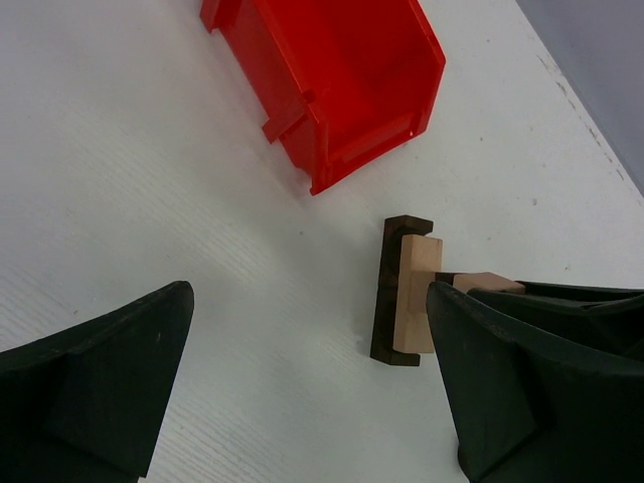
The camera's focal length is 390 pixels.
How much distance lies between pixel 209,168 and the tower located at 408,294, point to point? ~17.4cm
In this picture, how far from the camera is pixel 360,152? ~29.6cm
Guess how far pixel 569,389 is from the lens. ~6.3cm
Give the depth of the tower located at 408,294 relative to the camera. ~30.0cm
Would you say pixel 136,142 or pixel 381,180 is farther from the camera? Pixel 381,180
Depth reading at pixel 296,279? ~30.4cm
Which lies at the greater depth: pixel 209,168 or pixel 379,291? Pixel 379,291
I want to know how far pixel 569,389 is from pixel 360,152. ~25.1cm
